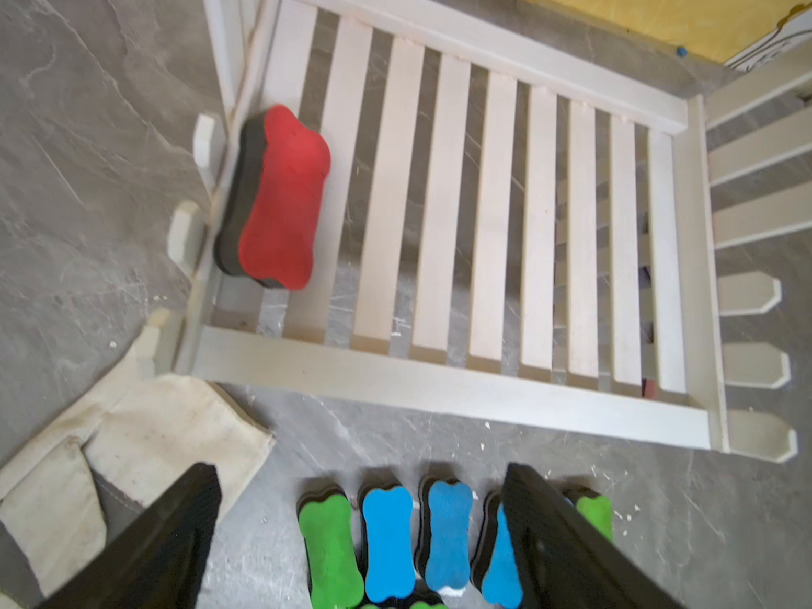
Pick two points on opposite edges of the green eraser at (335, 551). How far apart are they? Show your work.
True size ~ 3.3 cm
Edge pixels: (307, 556), (353, 549)
Size in the image = sqrt((353 - 307)**2 + (556 - 549)**2) = 47 px
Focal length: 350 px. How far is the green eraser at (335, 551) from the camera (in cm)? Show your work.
Depth = focal length * true size / size in the image = 350 * 3.3 / 47 = 24.6 cm
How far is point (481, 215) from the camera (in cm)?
19.3
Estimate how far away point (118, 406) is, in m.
0.246
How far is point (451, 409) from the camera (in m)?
0.160
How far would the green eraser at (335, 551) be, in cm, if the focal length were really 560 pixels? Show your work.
Depth = focal length * true size / size in the image = 560 * 3.3 / 47 = 39.3 cm
